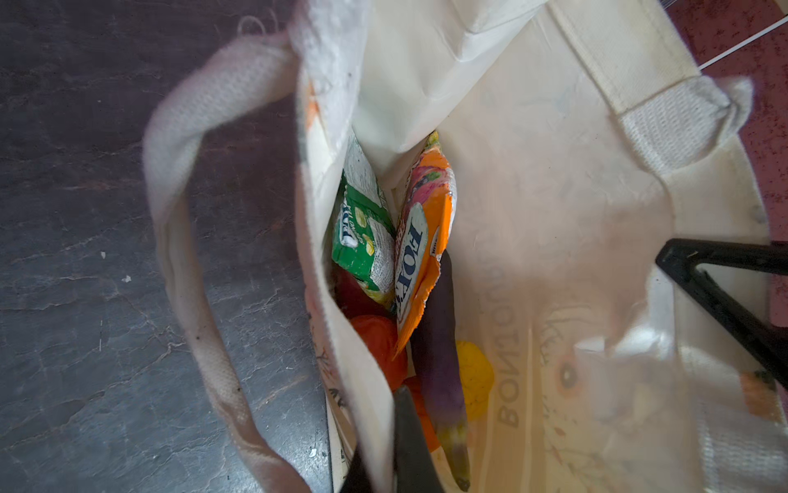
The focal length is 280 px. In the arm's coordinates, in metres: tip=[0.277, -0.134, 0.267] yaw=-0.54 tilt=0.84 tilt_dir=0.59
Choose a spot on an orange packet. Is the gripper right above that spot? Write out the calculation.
Orange packet: at (428, 209)
Spot straight below the gripper: (289, 351)
Gap right in the image ≈ 0.043 m
Gap up in the image ≈ 0.086 m
Image right, in the arm's axes = (cos(yaw), sin(yaw)) = (cos(-0.54), sin(-0.54)) = (0.858, -0.514)
Image up, in the arm's axes = (-sin(yaw), cos(yaw)) = (0.514, 0.858)
Move = gap right × image right + gap up × image up = 0.043 × (0.858, -0.514) + 0.086 × (0.514, 0.858) = (0.081, 0.052) m
New position = tip + move = (0.277, -0.134) + (0.081, 0.052) = (0.358, -0.082) m
Distance to move = √(0.081² + 0.052²) = 0.096 m
Lined up (within 0.02 m)? 0.096 ≥ 0.02, so no
